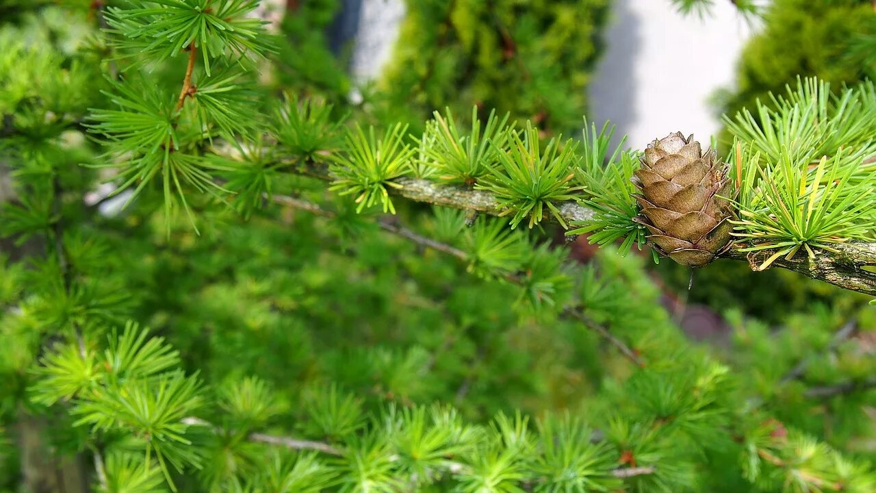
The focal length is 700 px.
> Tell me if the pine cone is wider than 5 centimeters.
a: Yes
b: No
b
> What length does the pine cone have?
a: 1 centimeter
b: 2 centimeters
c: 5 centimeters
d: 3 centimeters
d
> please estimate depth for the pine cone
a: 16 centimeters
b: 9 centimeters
a
